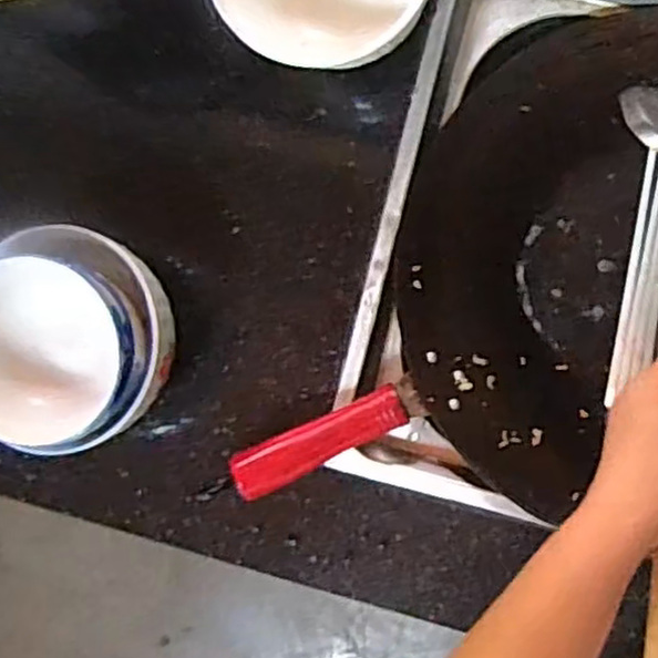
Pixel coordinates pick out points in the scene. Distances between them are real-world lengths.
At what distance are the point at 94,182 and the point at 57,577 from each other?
1.191 m

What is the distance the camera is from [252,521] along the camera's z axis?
594 millimetres

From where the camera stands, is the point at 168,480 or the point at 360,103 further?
the point at 168,480

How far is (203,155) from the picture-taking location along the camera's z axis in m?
0.618

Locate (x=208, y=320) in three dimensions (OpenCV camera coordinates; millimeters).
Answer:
(-83, -7, 613)

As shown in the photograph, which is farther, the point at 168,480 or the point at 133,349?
the point at 168,480

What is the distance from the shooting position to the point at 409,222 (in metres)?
0.575

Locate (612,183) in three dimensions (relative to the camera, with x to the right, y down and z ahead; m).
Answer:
(0.221, -0.115, 0.588)

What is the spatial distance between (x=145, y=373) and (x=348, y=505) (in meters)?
0.164

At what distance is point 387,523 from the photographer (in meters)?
0.568

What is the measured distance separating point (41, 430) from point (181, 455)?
92 millimetres

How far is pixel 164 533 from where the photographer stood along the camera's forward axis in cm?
62.2

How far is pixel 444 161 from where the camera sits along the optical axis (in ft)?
1.912

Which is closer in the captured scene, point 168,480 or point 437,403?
point 437,403

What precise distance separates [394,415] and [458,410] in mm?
46

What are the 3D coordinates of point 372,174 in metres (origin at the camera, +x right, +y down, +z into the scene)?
(0.034, -0.111, 0.569)

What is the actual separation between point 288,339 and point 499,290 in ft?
0.531

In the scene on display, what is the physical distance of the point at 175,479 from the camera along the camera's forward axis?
2.023ft

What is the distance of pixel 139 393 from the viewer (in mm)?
559

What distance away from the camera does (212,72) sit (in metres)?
0.606

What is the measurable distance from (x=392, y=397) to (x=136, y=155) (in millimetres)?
271
